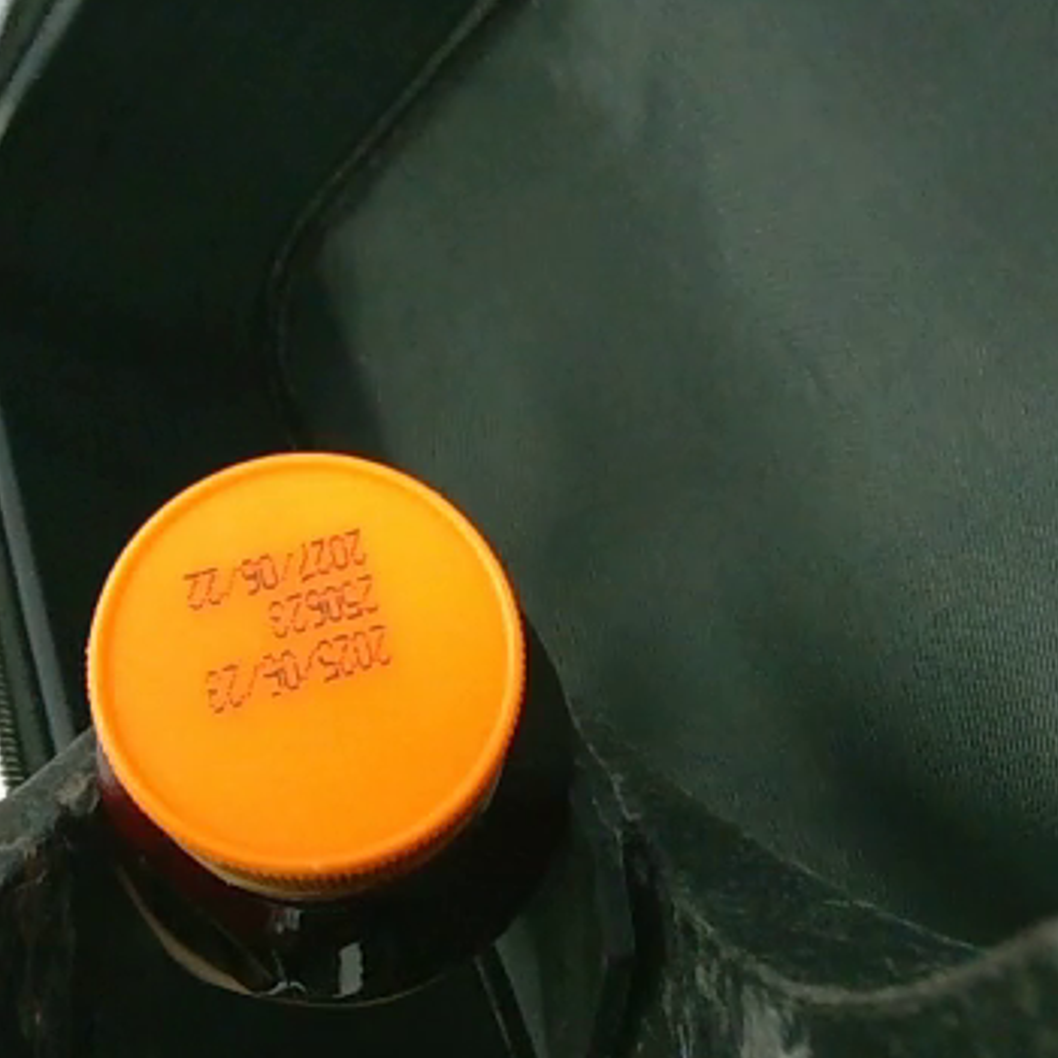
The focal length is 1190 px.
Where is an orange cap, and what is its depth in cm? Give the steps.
Location: (306, 651)
Endpoints: (154, 822), (460, 517)
Size in the image = √((460 − 154)² + (822 − 517)²) = 432 px
Real size ≈ 3.3 cm
Depth = focal length × real size / size in the image = 1190 × 3.3 / 432 = 9.1 cm
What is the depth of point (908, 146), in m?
0.171
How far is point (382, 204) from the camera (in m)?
0.250
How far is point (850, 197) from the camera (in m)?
0.177
